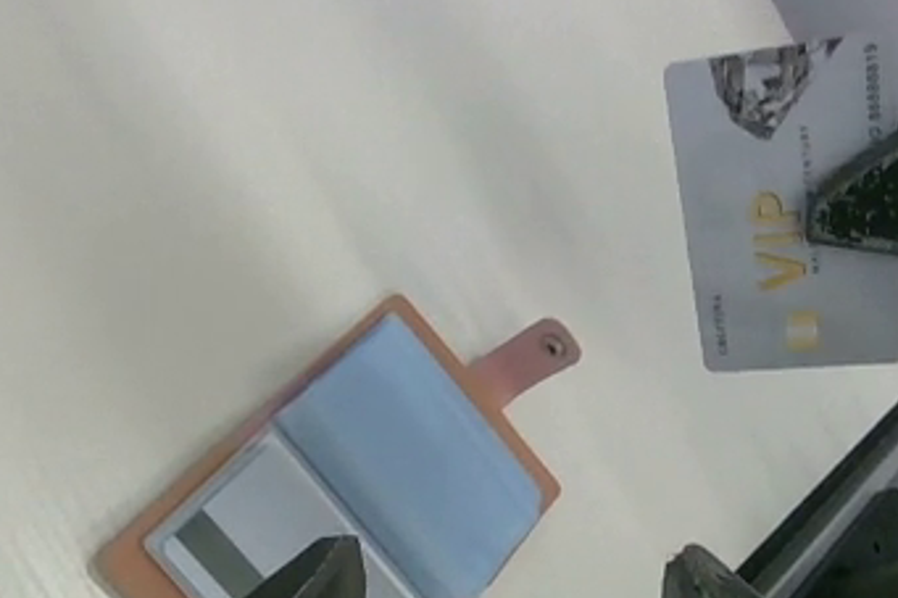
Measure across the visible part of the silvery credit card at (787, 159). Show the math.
Actual size ≈ 8.3 cm
Opposite edges: (772, 47), (816, 365)
Size in pixels = √((816 - 772)² + (365 - 47)²) = 321 px
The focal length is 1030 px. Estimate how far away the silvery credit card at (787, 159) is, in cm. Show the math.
Distance from the camera = focal length · actual size / size in pixels = 1030 · 8.3 / 321 = 26.6 cm
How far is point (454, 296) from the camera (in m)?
0.42
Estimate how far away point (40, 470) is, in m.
0.30
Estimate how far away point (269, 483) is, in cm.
33.7
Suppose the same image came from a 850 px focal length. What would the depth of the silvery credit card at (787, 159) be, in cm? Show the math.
Distance from the camera = focal length · actual size / size in pixels = 850 · 8.3 / 321 = 22.0 cm
